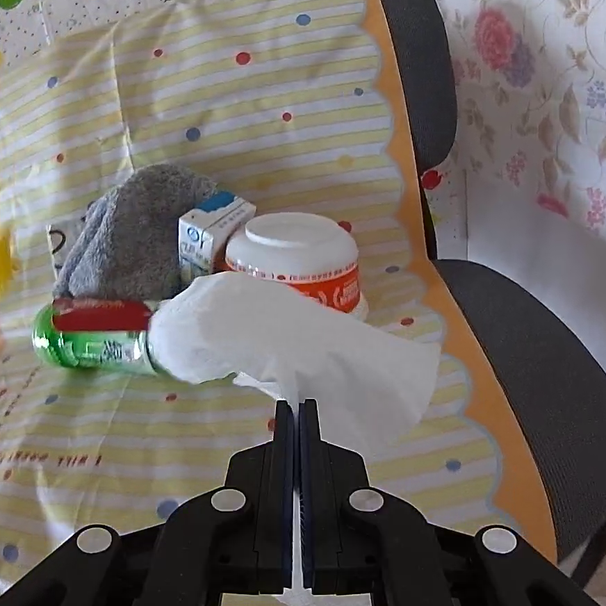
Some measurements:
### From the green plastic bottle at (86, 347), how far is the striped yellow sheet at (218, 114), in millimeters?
Around 269 millimeters, point to point.

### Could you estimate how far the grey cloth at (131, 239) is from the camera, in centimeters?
Depth: 38.7 centimeters.

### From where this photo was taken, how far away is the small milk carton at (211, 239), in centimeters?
Roughly 35.8 centimeters.

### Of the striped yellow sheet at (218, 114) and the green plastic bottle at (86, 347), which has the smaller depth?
The green plastic bottle is closer.

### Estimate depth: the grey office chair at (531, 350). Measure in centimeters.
I'd say 28.8 centimeters.

